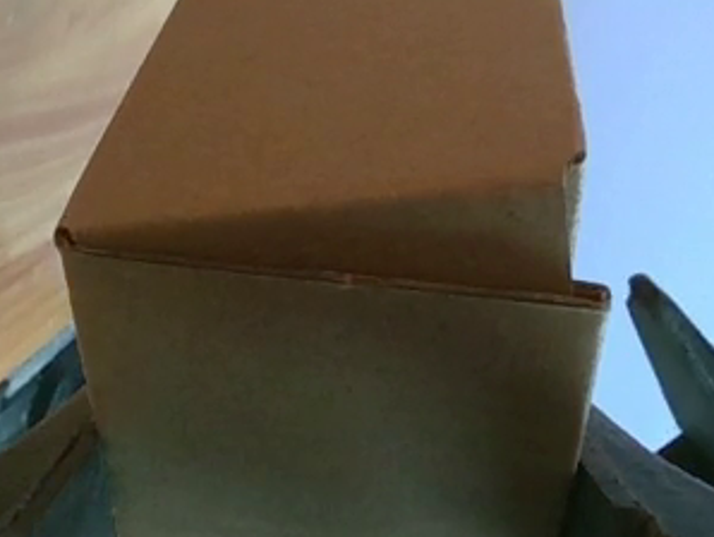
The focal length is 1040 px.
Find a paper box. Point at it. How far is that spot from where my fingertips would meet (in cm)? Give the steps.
Where the fingertips would meet: at (332, 369), depth ≈ 14.9 cm
Paper box: at (341, 322), depth ≈ 9.5 cm
Ahead = object depth - fingertip depth = 9.5 - 14.9 = -5.4 cm
Right of the fingertips ≈ 0.1 cm
Down from the fingertips ≈ -1.1 cm
Straight-line distance = sqrt(ahead^2 + right^2 + down^2) = sqrt((-5.4)^2 + 0.1^2 + (-1.1)^2) = 5.5 cm
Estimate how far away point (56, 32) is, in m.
0.300
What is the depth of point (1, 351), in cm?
39.8
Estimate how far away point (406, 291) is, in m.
0.093
